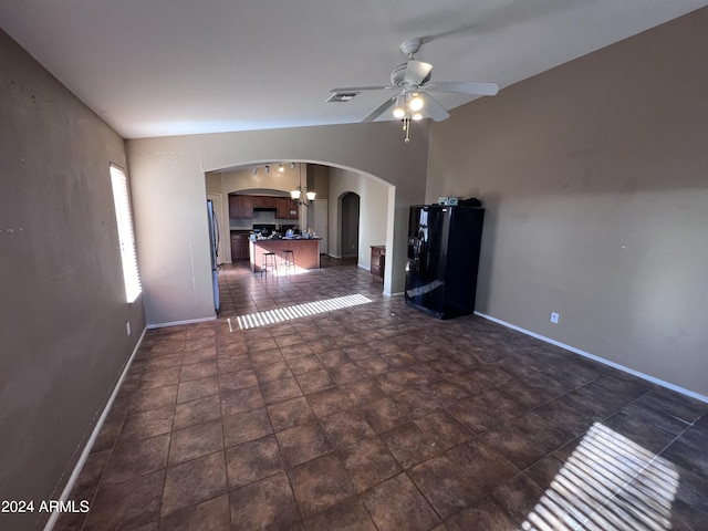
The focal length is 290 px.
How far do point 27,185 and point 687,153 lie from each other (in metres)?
4.75

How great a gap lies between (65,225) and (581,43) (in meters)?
4.65

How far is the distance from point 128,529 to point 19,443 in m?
0.66

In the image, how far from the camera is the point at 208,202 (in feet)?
13.4

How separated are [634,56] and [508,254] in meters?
2.33

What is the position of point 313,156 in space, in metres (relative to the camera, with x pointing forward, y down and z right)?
(4.33, -1.63, -0.60)

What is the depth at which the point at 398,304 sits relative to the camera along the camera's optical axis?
5055 mm

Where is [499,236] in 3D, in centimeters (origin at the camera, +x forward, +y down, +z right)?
(421, -43, 212)

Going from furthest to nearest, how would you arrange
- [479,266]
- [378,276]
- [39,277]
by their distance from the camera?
1. [378,276]
2. [479,266]
3. [39,277]

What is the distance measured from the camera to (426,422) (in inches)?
87.9

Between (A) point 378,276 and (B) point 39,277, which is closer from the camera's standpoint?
(B) point 39,277

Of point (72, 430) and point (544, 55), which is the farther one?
point (544, 55)

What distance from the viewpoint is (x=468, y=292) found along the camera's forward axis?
4543 mm

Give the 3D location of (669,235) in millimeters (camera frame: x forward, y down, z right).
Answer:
(2660, -280, 2908)

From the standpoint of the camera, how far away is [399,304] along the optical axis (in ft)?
16.6

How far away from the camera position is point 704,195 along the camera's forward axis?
8.09ft

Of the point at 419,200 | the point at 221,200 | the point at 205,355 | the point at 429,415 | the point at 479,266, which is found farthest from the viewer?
the point at 221,200

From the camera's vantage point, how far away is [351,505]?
158cm

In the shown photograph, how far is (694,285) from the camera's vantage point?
101 inches

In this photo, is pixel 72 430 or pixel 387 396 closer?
pixel 72 430

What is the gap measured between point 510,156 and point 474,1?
96.6 inches

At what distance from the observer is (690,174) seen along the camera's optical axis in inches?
99.2

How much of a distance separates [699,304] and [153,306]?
19.3ft
